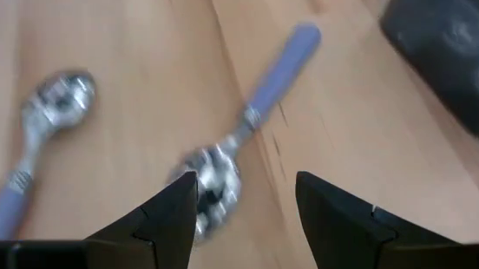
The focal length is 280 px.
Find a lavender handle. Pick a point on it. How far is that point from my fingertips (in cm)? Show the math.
Where the fingertips would meet: pixel (251, 181), depth ≈ 10.9 cm
Lavender handle: pixel (302, 43), depth ≈ 18.8 cm
Ahead = object depth - fingertip depth = 18.8 - 10.9 = 7.9 cm
Right of the fingertips ≈ 4.2 cm
Down from the fingertips ≈ -7.8 cm
Straight-line distance = √(ahead² + right² + down²) = √(7.9² + 4.2² + (-7.8)²) = 11.9 cm
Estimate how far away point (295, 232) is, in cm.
14.2
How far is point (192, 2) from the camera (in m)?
0.210
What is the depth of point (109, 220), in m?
0.142
